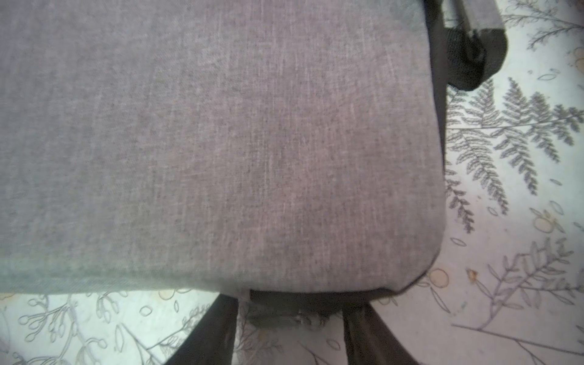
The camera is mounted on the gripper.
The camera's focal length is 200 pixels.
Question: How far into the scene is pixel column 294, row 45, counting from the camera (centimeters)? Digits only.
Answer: 8.8

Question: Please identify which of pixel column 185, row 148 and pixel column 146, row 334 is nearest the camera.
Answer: pixel column 185, row 148

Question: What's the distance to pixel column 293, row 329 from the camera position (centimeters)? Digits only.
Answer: 9.8

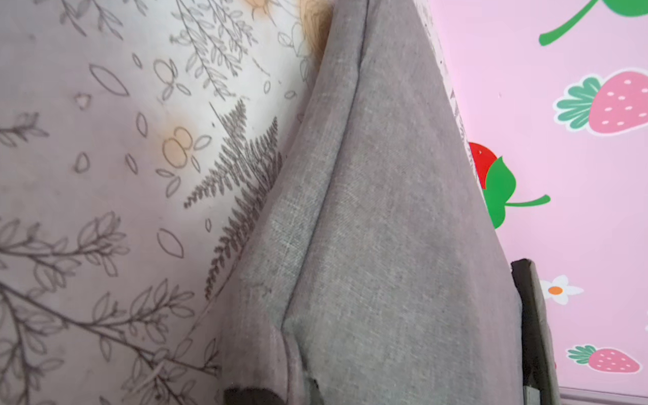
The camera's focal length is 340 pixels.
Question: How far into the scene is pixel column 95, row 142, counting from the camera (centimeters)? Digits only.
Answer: 8.4

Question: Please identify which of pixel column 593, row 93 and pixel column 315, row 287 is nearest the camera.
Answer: pixel column 315, row 287

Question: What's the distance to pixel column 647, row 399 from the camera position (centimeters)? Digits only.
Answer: 62.4

